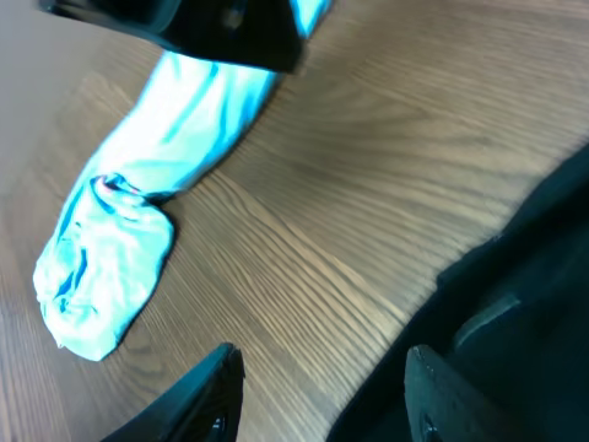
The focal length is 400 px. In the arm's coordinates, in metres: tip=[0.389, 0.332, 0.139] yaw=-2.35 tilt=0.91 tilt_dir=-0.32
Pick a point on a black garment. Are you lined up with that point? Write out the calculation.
Black garment: at (565, 323)
Going straight down, the gripper lands at: (458, 368)
Offset right in the picture ≈ 0.054 m
Offset up in the picture ≈ 0.021 m
Picture right, in the arm's axes = (cos(yaw), sin(yaw)) = (cos(-2.35), sin(-2.35)) = (-0.703, -0.711)
Picture up, in the arm's axes = (-sin(yaw), cos(yaw)) = (0.711, -0.703)
Move = offset right × picture right + offset up × picture up = 0.054 × (-0.703, -0.711) + 0.021 × (0.711, -0.703) = (-0.023, -0.053) m
Target = tip + move = (0.389, 0.332) + (-0.023, -0.053) = (0.366, 0.279) m
Distance to move = √((-0.023)² + (-0.053)²) = 0.058 m
Lined up (within 0.02 m)? 0.058 ≥ 0.02, so no
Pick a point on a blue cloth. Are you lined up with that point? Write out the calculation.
Blue cloth: at (107, 249)
Going straight down, the gripper lands at: (458, 368)
Offset right in the picture ≈ -0.330 m
Offset up in the picture ≈ 0.110 m
Picture right, in the arm's axes = (cos(yaw), sin(yaw)) = (cos(-2.35), sin(-2.35)) = (-0.703, -0.711)
Picture up, in the arm's axes = (-sin(yaw), cos(yaw)) = (0.711, -0.703)
Move = offset right × picture right + offset up × picture up = -0.330 × (-0.703, -0.711) + 0.110 × (0.711, -0.703) = (0.310, 0.157) m
Target = tip + move = (0.389, 0.332) + (0.310, 0.157) = (0.699, 0.489) m
Distance to move = √(0.310² + 0.157²) = 0.347 m
Lined up (within 0.02 m)? 0.347 ≥ 0.02, so no
